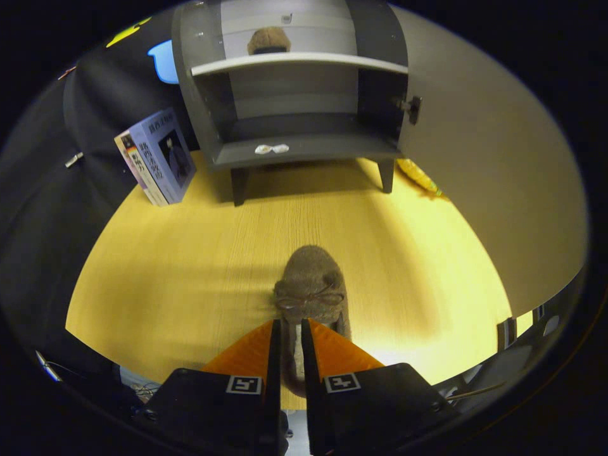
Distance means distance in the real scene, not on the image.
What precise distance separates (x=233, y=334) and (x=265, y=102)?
0.619m

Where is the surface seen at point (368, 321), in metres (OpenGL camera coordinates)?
(0.098, -0.155, -0.265)

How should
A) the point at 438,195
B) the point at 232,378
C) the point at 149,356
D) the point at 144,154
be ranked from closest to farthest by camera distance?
the point at 232,378 < the point at 149,356 < the point at 144,154 < the point at 438,195

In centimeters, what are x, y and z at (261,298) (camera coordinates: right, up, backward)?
(-6.4, -12.3, -29.4)

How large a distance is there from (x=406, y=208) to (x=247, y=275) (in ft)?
1.181

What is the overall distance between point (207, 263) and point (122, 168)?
730 mm

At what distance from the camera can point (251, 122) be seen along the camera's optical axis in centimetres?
45.4

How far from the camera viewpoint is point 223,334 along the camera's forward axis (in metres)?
0.253

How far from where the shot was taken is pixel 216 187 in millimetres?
469

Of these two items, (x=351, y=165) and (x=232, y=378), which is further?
(x=351, y=165)

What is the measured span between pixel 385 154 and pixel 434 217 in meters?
0.201

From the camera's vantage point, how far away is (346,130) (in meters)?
0.407

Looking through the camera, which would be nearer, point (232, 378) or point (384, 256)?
point (232, 378)

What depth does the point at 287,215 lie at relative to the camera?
1.315 ft

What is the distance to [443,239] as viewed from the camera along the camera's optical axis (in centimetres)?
36.3

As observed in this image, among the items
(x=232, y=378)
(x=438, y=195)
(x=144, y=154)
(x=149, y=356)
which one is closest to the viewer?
(x=232, y=378)

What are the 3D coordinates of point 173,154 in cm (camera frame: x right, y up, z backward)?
(-31.0, 21.0, -40.0)

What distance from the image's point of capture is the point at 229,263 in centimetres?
33.1

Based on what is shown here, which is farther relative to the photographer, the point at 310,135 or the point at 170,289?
the point at 310,135

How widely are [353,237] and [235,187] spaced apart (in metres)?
0.252

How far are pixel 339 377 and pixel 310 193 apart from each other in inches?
16.13

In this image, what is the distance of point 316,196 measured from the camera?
43.6 cm

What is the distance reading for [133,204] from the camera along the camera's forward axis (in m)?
0.445
